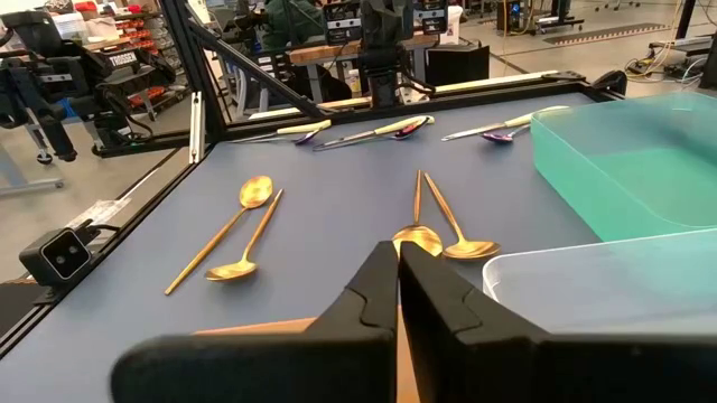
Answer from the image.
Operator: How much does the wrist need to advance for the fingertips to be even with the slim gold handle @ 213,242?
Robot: Something like 0.286 metres.
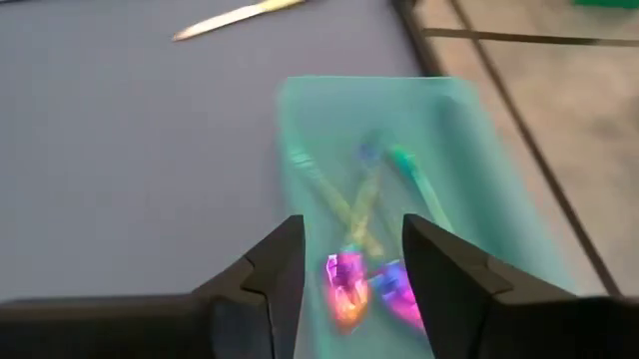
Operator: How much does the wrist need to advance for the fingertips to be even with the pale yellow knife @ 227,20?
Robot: Something like 0.295 metres.
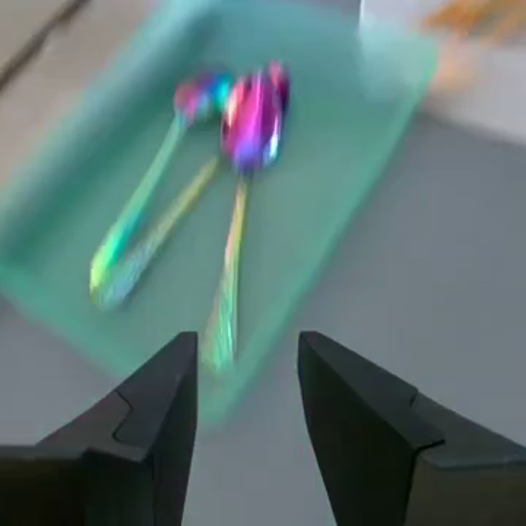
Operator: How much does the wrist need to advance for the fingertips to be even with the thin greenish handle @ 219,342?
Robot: Something like 0.158 metres.
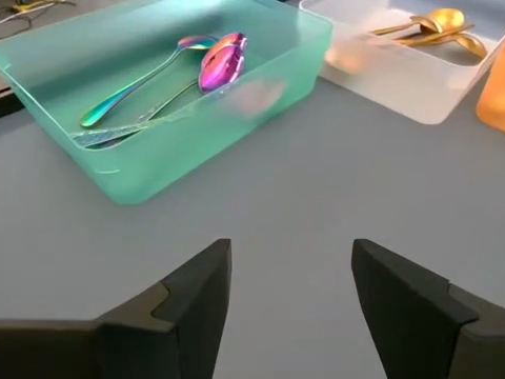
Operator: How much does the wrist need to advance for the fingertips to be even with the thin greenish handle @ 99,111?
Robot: Something like 0.229 metres.
